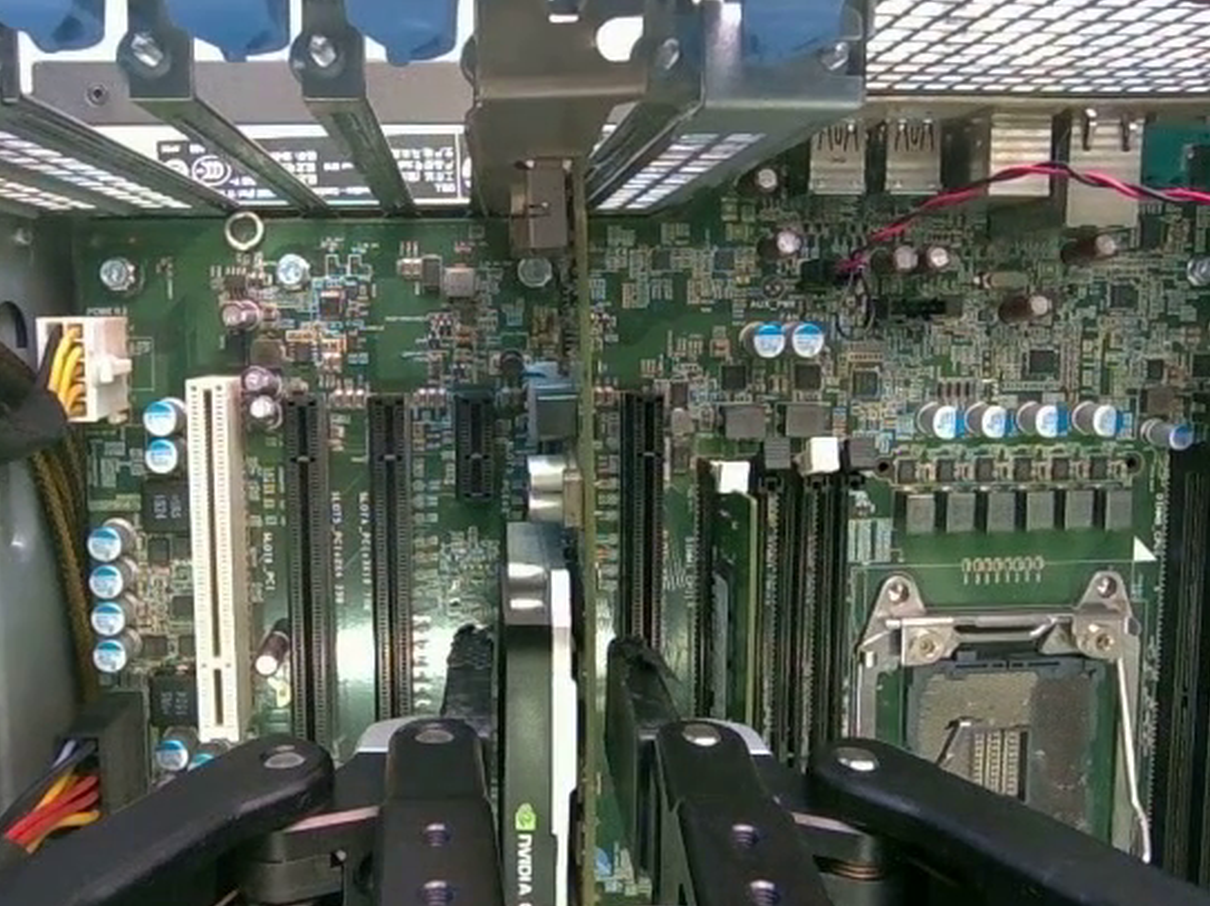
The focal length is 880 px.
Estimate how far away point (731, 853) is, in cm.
7.9
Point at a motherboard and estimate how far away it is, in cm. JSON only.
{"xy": [874, 463], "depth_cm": 20.6}
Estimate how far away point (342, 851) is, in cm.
9.3
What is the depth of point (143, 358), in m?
0.21
